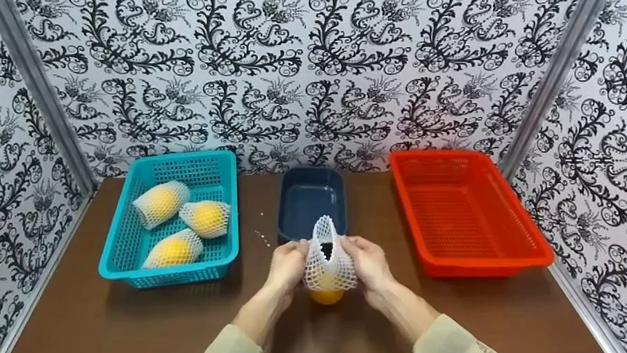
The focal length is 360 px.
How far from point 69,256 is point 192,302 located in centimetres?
31.0

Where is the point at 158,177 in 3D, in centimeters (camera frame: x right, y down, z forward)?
(-40.8, 0.4, 93.1)

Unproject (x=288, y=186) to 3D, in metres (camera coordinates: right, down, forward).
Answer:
(-0.067, 0.025, 0.950)

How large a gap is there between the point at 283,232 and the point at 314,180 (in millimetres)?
178

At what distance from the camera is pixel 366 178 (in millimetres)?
985

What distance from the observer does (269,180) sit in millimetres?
999

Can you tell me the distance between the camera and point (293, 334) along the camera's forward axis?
730 mm

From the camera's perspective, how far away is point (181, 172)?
0.939 m

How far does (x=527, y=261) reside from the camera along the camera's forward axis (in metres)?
0.741

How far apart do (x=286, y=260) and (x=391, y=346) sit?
26.8 centimetres

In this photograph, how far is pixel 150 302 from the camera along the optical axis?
75.7 centimetres

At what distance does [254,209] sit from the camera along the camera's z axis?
0.940 m

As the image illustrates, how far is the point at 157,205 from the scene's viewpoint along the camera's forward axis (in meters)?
0.861

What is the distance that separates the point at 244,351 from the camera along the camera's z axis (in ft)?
1.669

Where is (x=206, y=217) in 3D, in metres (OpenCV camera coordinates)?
(-0.242, 0.092, 0.811)
